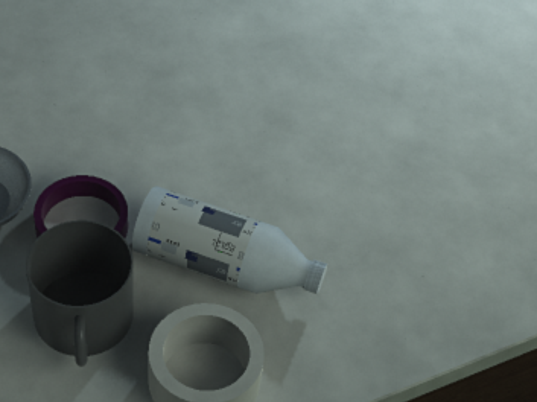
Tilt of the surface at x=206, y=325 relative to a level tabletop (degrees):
90°
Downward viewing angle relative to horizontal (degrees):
51°
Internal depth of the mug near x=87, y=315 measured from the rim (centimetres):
8 cm
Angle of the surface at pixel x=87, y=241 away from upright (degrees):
0°
